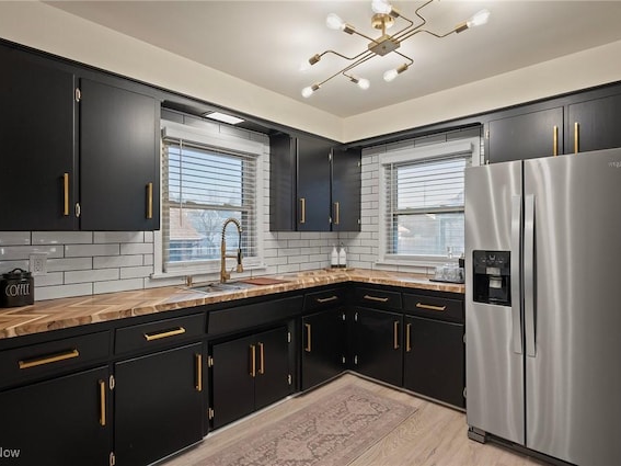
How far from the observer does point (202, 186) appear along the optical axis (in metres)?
3.16

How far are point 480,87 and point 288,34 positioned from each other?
169cm

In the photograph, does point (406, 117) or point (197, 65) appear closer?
point (197, 65)

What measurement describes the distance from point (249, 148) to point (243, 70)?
2.29 feet

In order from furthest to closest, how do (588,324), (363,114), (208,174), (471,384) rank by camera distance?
(363,114), (208,174), (471,384), (588,324)

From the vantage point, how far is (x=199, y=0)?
2.10m

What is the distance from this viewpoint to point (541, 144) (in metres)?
2.74

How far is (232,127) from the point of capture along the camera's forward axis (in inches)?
132

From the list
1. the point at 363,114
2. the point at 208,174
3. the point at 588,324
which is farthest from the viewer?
the point at 363,114

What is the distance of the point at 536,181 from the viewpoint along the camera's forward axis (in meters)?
2.26

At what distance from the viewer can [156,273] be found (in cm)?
280

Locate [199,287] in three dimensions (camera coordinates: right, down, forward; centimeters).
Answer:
(-84, 42, 292)

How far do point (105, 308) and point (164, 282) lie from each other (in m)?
0.80

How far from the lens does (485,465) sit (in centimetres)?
227

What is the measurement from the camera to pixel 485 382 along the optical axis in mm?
2479

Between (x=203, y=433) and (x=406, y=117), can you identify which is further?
(x=406, y=117)

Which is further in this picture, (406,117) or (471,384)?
(406,117)

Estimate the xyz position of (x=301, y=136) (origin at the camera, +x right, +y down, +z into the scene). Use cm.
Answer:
(-8, -91, 363)

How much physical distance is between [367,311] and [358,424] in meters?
0.97

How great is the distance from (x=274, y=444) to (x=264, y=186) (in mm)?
2145

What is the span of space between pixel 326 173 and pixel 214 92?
53.9 inches

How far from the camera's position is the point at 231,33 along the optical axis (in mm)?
2437

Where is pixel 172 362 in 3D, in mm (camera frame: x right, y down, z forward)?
(-814, 761, 2268)
